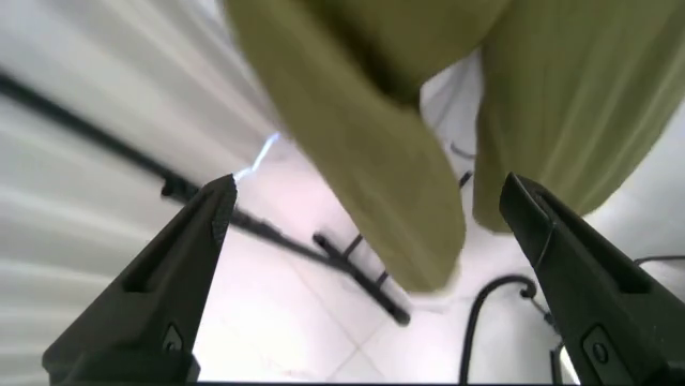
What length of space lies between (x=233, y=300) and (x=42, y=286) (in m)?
0.593

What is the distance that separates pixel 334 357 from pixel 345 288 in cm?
20.2

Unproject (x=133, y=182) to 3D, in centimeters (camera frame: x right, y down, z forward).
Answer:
(-68.0, -4.2, 112.9)

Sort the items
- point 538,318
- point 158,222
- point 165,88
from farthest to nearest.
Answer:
1. point 158,222
2. point 165,88
3. point 538,318

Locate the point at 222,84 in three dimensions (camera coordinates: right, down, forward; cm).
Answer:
(-38.3, -36.0, 111.5)

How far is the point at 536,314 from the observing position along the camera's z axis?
0.885m

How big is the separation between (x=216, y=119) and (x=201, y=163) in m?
0.189

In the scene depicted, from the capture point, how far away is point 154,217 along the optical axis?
4.206ft

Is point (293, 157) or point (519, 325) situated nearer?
point (519, 325)

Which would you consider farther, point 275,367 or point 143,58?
point 275,367

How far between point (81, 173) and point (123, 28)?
43.9 cm

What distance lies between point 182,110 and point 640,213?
134.0 cm

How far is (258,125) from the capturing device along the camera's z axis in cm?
133.4

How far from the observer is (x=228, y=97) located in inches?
45.90

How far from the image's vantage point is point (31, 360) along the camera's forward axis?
122.2 cm

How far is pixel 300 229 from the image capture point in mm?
1247

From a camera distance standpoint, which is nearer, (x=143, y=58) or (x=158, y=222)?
(x=143, y=58)

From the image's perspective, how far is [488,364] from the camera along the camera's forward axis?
2.900ft

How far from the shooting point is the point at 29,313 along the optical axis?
109.9cm

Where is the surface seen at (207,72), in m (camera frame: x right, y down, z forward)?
(-0.412, -0.380, 1.064)

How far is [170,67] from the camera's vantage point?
1.002 meters

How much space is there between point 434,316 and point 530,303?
25.1cm

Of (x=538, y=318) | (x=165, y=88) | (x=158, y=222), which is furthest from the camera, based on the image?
(x=158, y=222)
